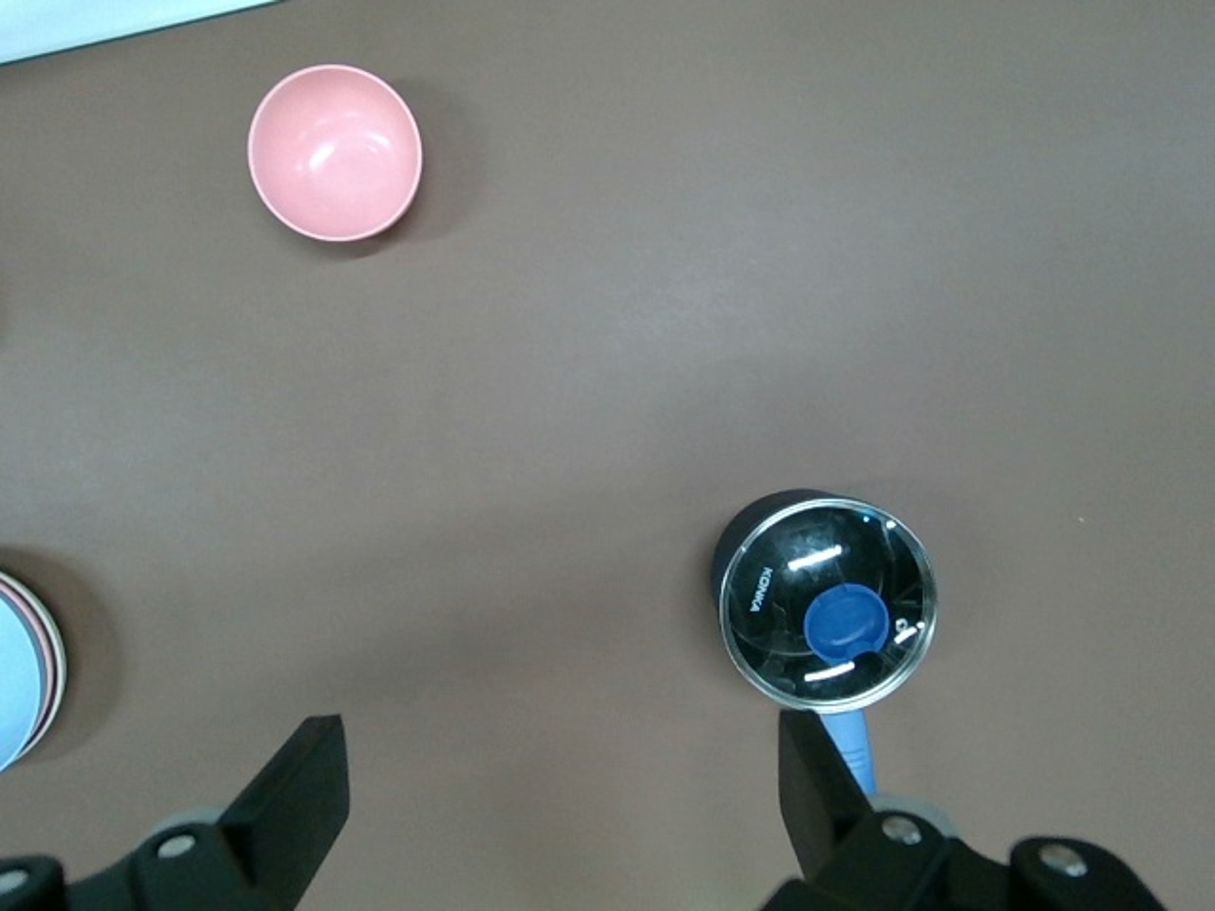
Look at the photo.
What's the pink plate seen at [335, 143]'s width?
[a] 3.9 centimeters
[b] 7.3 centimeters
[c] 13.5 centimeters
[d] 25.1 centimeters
c
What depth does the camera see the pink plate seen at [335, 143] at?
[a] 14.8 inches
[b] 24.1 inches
b
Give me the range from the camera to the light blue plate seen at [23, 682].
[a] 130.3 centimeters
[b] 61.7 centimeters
b
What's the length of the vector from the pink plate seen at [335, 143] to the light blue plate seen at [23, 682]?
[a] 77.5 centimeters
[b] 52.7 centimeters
b
